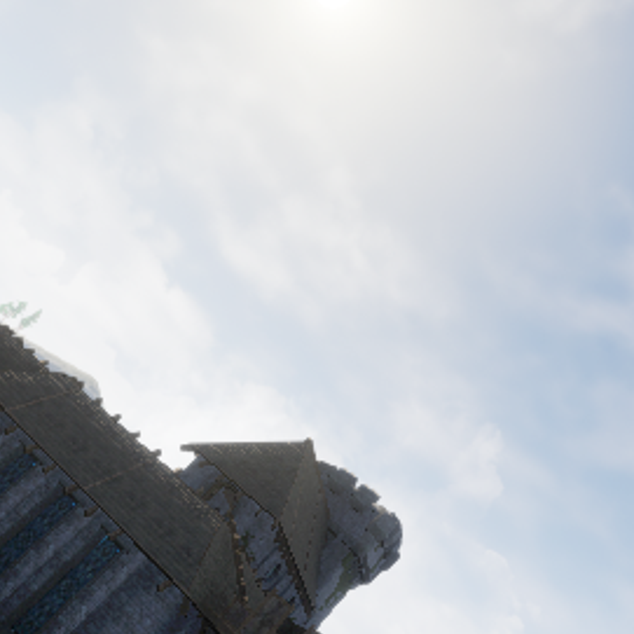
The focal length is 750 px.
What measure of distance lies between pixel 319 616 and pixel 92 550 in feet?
95.1

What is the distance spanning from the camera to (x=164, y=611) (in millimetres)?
28831

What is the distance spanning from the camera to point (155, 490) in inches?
1278

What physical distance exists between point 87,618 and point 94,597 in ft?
2.48

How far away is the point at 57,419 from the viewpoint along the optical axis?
34.7 meters

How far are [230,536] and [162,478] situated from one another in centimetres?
395

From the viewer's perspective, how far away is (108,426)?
116 ft

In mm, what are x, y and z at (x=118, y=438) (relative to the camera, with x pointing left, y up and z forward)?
(9050, -5634, 34697)

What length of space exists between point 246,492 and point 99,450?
950 centimetres

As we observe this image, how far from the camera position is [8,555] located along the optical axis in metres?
30.6

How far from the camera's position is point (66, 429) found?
34303 millimetres

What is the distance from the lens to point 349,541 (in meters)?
53.3

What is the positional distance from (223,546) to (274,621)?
13.9 feet

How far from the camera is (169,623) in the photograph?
29.6 m

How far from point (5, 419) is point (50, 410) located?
6.33 feet

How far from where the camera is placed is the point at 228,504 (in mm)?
47288

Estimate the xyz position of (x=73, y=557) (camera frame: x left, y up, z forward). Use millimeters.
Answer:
(9539, -9556, 29926)

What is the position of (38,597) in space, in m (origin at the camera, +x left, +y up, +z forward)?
(10.67, -10.87, 29.28)
